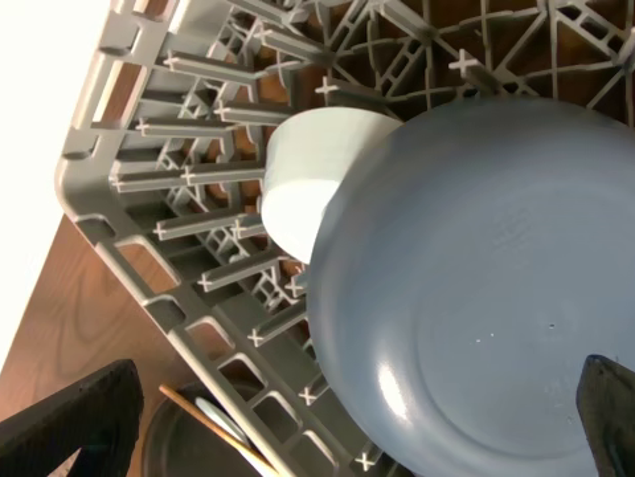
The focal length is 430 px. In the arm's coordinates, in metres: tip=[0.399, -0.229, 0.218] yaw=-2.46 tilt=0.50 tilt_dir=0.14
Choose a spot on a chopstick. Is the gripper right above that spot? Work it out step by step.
Chopstick: at (173, 396)
Where the gripper would land: (451, 291)
Error right in the image ≈ -0.325 m
Error up in the image ≈ -0.201 m
Image right, in the arm's axes = (cos(yaw), sin(yaw)) = (cos(-2.46), sin(-2.46)) = (-0.777, -0.630)
Image up, in the arm's axes = (-sin(yaw), cos(yaw)) = (0.630, -0.777)
Move = error right × image right + error up × image up = -0.325 × (-0.777, -0.630) + (-0.201) × (0.630, -0.777) = (0.126, 0.361) m
Target = tip + move = (0.399, -0.229) + (0.126, 0.361) = (0.525, 0.132) m
Length of the move = √(0.126² + 0.361²) = 0.382 m
Lined up (within 0.02 m)? 0.382 ≥ 0.02, so no
